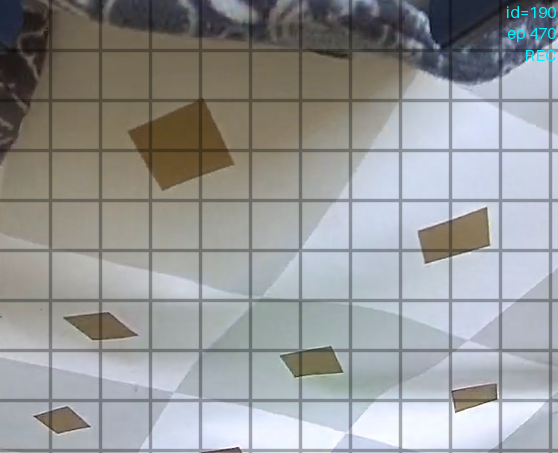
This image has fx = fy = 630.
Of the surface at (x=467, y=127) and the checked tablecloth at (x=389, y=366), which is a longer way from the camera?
The checked tablecloth at (x=389, y=366)

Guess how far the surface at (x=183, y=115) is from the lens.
12.0 in

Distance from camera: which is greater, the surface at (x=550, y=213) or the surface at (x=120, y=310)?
The surface at (x=120, y=310)

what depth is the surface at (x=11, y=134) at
10.9 in

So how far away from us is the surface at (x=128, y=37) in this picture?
10.7 in

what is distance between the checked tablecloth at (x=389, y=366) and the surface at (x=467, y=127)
10.1 in

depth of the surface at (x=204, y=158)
12.7 in

